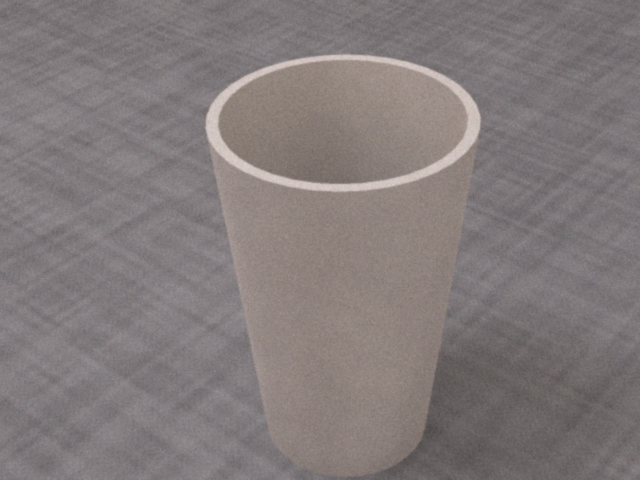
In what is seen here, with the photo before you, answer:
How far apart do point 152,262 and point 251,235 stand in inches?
5.43

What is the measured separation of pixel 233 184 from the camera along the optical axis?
0.27 metres

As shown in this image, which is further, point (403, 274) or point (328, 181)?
point (328, 181)

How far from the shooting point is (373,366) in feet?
0.95

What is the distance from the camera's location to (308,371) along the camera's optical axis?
0.29 meters

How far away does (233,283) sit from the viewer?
1.282 feet

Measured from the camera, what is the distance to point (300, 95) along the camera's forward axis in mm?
305

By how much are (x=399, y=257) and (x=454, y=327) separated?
10.8cm

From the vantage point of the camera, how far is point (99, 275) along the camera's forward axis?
39.6cm

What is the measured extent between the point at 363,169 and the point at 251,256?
0.06 meters

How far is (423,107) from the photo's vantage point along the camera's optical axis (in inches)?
11.75

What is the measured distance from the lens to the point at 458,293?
0.38 meters

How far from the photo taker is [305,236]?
10.26 inches

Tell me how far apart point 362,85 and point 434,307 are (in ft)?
0.21

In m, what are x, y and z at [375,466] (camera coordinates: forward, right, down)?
(0.317, 0.015, 0.063)

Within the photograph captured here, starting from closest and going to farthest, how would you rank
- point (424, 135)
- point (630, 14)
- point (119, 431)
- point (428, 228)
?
1. point (428, 228)
2. point (424, 135)
3. point (119, 431)
4. point (630, 14)

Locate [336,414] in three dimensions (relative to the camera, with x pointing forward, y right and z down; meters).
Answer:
(0.300, 0.004, 0.046)

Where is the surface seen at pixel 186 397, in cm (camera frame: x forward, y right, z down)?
(34.5, -4.1, 4.8)

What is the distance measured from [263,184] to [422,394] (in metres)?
0.09

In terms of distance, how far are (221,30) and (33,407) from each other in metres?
0.26

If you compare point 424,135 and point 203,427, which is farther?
point 203,427

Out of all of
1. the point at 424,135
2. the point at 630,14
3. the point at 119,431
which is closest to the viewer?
the point at 424,135
